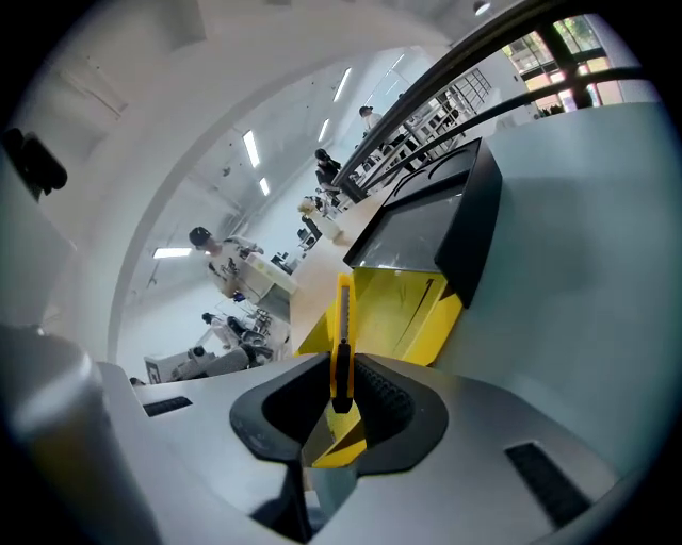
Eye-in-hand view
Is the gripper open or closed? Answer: Closed on a yellow tool.
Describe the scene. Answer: A fisheye view shows a black gripper holding a yellow tool over a pale table, with a black and yellow box-like container just beyond it. Behind is a bright white room with ceiling lights, several people and assorted equipment. Dark railings and a window are at the upper right.
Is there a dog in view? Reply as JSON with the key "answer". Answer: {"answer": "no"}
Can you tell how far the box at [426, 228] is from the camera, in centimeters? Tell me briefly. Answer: Depth: 17.0 cm.
